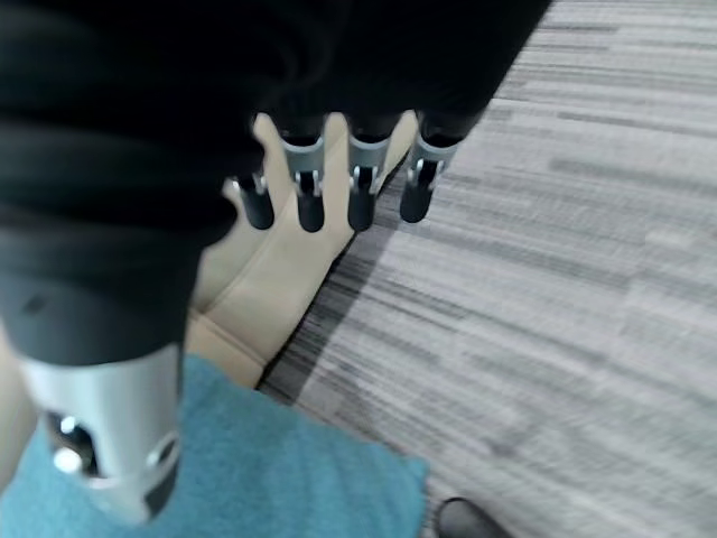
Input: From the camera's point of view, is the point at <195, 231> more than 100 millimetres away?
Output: No
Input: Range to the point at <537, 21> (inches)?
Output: Roughly 2.6 inches
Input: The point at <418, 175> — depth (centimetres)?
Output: Roughly 14.2 centimetres
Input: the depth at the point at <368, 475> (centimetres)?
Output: Roughly 34.3 centimetres
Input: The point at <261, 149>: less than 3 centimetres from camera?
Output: No
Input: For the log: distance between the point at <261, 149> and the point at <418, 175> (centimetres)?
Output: Roughly 9.3 centimetres
